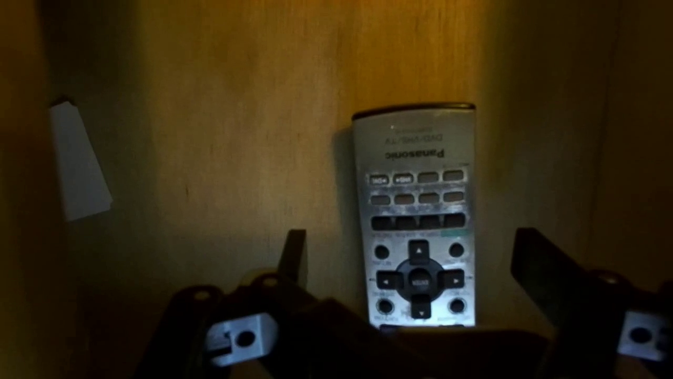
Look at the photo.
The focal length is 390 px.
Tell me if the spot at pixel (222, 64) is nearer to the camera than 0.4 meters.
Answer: yes
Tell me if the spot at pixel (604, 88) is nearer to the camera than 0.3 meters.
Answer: yes
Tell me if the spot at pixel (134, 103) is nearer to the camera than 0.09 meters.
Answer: no
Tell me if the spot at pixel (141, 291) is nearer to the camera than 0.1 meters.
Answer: no
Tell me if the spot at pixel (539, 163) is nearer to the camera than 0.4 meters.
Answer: yes
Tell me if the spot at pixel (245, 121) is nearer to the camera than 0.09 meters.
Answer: no
